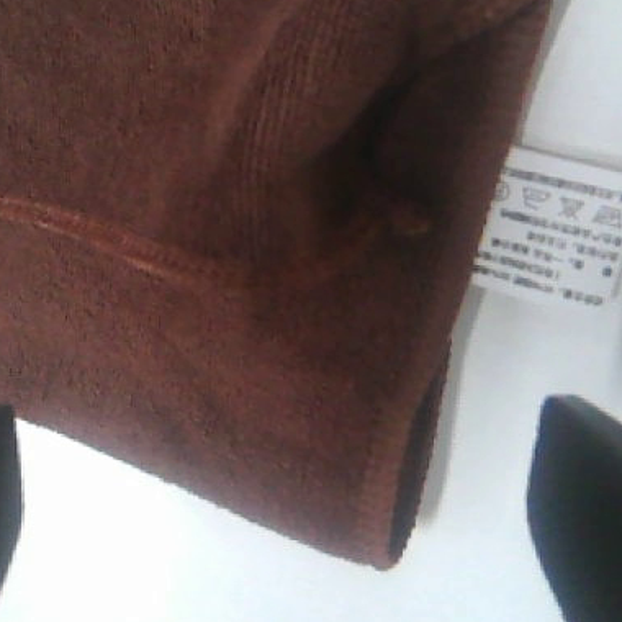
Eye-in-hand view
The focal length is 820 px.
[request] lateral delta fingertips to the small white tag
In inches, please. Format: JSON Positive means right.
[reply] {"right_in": 2.0}
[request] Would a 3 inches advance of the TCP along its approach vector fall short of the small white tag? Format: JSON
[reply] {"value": false}
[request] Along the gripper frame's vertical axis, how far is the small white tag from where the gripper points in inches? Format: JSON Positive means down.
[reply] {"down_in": -1.0}
